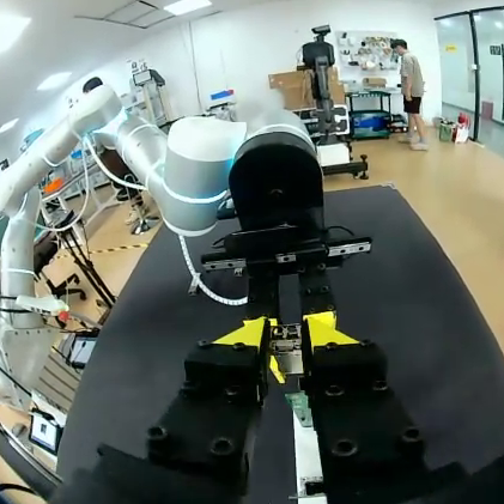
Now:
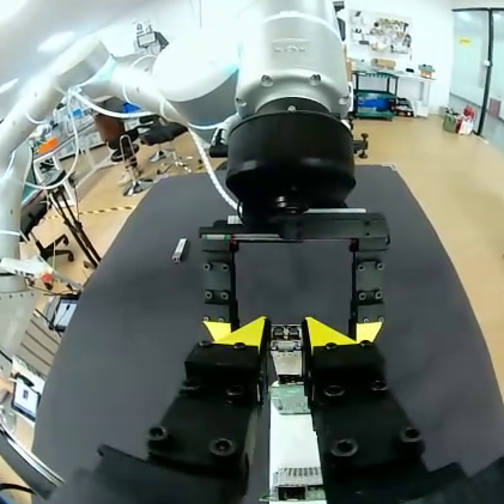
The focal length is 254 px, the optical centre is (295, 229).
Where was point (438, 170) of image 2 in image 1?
[439, 182]
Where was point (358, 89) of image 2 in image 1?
[353, 110]
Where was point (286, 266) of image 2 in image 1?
[296, 290]
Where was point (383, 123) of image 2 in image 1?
[381, 142]
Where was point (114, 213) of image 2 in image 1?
[123, 252]
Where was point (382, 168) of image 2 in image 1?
[382, 188]
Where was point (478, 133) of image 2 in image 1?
[474, 139]
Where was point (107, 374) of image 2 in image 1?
[129, 401]
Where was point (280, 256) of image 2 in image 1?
[290, 282]
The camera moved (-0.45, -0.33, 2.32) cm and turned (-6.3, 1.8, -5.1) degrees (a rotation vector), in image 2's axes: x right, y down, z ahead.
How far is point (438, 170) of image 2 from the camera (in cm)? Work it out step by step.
Match in image 1: (439, 182)
Lens distortion: too large to triangulate
Estimated depth: about 209.8 cm
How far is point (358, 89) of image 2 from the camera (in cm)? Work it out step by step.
Match in image 1: (353, 110)
Lens distortion: too large to triangulate
Estimated depth: about 332.1 cm
